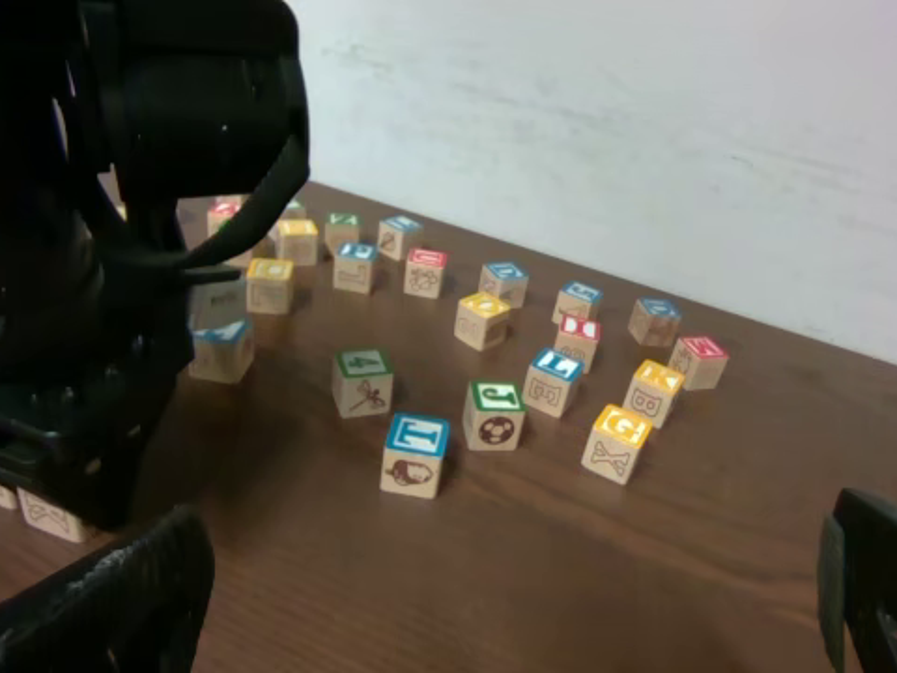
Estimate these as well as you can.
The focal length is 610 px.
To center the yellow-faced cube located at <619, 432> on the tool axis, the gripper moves 64 mm right and 130 mm down.
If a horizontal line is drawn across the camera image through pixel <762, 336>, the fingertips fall below it.
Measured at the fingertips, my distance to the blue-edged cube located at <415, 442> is 226 mm.
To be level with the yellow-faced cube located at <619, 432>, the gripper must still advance 230 mm.
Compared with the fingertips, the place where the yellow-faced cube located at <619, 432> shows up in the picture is higher.
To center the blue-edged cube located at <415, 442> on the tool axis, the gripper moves 49 mm left and 111 mm down.
